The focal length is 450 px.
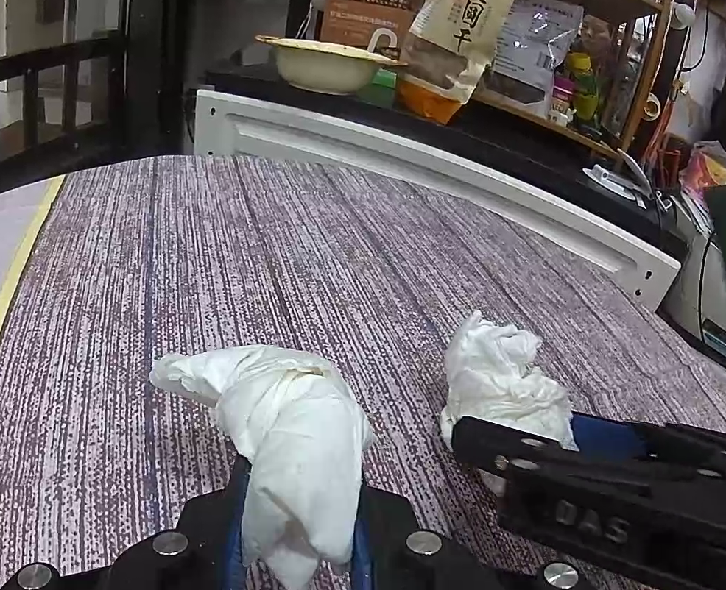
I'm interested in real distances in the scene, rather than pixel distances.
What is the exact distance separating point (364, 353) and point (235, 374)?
12.3 centimetres

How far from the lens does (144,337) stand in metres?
0.206

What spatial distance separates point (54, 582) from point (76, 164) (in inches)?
49.78

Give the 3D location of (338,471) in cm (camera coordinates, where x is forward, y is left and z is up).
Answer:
(9.1, 0.5, -3.7)

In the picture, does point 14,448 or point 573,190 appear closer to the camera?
point 14,448

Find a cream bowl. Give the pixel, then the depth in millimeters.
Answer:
(327, 64), 583 millimeters

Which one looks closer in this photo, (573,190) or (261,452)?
(261,452)

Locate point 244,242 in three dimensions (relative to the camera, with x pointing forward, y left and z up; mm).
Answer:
(296, 79, 36)

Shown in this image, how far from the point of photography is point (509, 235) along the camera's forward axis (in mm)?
415

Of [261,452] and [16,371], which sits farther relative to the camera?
[16,371]

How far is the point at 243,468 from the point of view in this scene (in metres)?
0.098

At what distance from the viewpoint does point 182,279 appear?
250 mm

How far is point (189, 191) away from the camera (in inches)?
13.51

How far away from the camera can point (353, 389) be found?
213mm

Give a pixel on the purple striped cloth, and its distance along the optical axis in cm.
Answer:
(165, 292), 23.7 cm

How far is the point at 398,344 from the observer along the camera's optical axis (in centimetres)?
24.8

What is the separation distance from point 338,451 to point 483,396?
10.1cm

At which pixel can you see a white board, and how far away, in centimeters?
(445, 174), 59.6 centimeters

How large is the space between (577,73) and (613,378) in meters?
0.675

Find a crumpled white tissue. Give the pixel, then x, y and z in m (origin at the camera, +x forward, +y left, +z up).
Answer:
(290, 439), at (0.094, 0.015, -0.031)

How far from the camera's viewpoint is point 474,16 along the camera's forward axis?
52.6 cm
